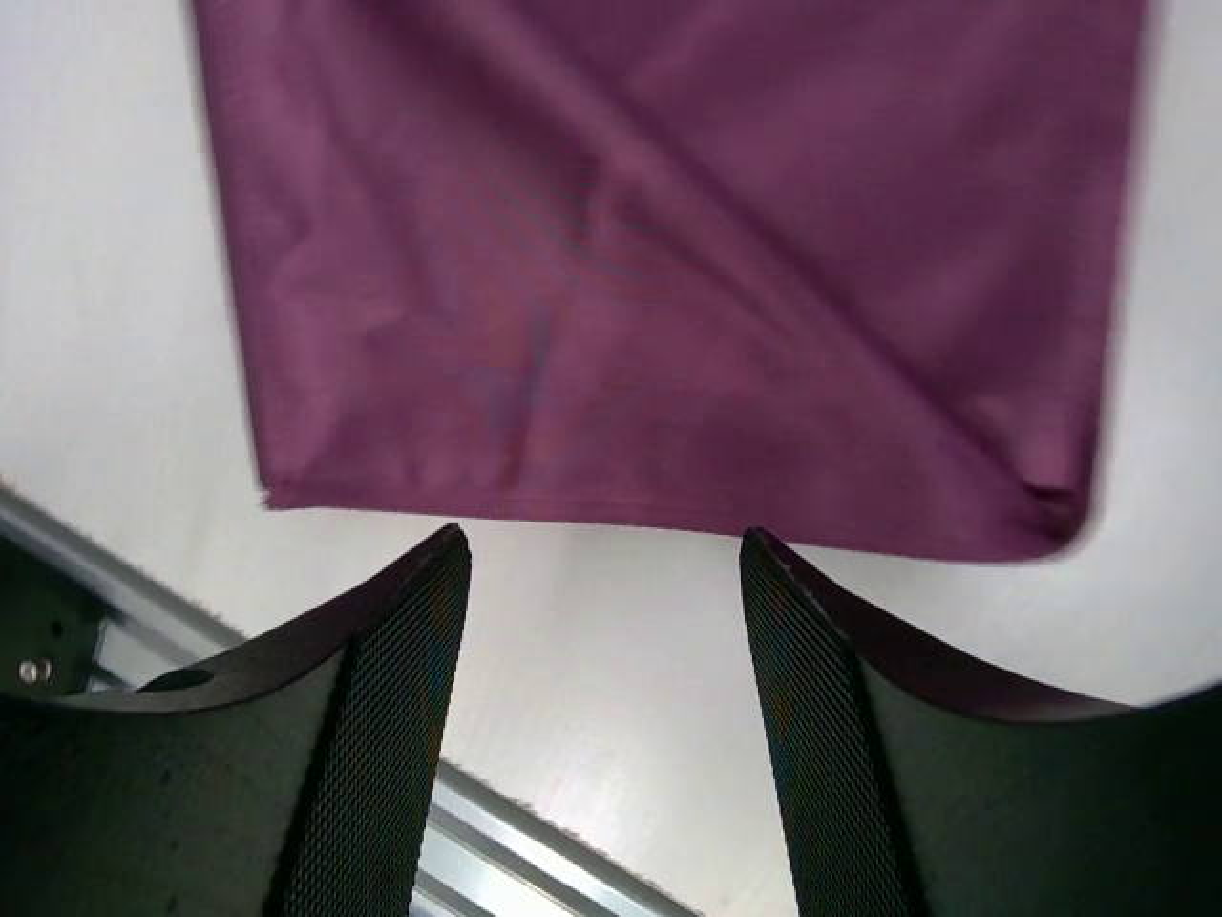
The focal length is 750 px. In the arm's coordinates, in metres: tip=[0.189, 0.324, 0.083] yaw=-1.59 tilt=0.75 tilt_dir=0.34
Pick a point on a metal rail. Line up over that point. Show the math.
Metal rail: pixel (516, 841)
Going straight down, the gripper lands at: (675, 483)
Error right in the image: about -0.055 m
Error up in the image: about -0.134 m
Image right, in the arm's axes = (cos(yaw), sin(yaw)) = (cos(-1.59), sin(-1.59)) = (-0.019, -1.000)
Image up, in the arm's axes = (-sin(yaw), cos(yaw)) = (1.000, -0.019)
Move = error right * image right + error up * image up = -0.055 * (-0.019, -1.000) + (-0.134) * (1.000, -0.019) = (-0.133, 0.058) m
Goal = tip + move = (0.189, 0.324) + (-0.133, 0.058) = (0.056, 0.382) m
Length of the move = sqrt((-0.133)^2 + 0.058^2) = 0.145 m
Already lined up (within 0.02 m)? 0.145 >= 0.02, so no
